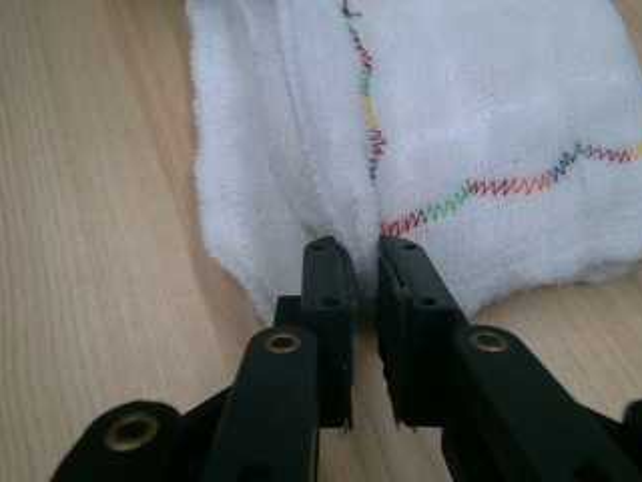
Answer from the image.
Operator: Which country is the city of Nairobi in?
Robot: Kenya
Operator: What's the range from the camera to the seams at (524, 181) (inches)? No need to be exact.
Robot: 5
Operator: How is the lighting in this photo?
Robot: The lighting is soft and a little dim, but everything is easy to make out.
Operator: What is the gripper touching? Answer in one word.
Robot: Cloth
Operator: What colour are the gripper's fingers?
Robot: Black
